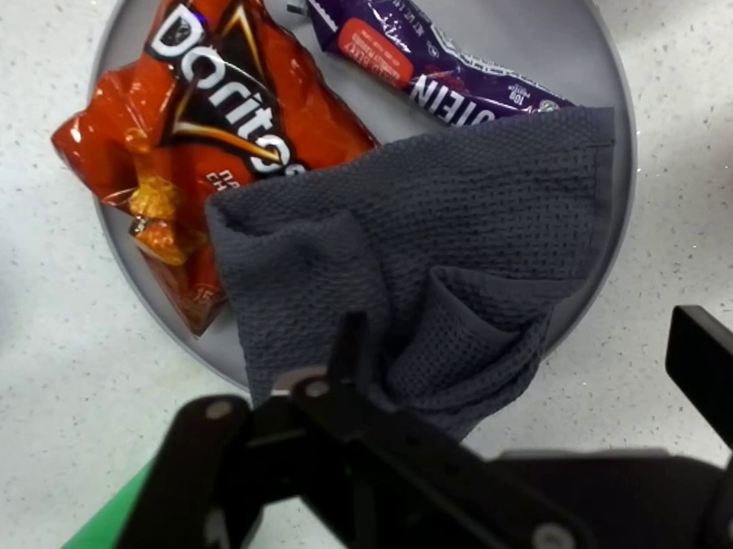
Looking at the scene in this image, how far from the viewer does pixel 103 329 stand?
0.338 meters

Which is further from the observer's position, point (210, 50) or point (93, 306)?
point (93, 306)

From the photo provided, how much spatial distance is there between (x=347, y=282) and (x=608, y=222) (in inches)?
4.52

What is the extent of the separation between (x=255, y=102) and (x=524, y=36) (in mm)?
124

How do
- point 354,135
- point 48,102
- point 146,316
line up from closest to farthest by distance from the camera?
1. point 354,135
2. point 48,102
3. point 146,316

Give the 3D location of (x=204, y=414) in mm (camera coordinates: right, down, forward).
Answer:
(-30, 26, 106)

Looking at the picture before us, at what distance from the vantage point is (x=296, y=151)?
22.8cm

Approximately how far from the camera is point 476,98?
0.235 meters

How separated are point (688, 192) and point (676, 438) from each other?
14.5 cm

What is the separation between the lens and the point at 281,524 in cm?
37.1

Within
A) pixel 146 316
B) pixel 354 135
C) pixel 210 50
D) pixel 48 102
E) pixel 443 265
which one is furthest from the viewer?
pixel 146 316

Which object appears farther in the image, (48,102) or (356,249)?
(48,102)

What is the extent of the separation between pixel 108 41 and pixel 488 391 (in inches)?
9.32

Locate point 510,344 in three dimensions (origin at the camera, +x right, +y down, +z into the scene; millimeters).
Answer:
(66, 32, 251)

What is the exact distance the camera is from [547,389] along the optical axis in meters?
0.312

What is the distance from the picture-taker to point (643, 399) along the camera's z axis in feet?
1.003

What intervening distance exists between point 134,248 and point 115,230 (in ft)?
0.042

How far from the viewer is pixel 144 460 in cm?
36.8

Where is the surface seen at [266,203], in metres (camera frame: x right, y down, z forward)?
(-0.041, -0.030, 0.235)

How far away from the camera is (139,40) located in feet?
0.881

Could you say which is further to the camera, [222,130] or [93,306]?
[93,306]

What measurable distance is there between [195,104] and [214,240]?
0.053 metres

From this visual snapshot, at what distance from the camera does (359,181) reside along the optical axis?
235 mm
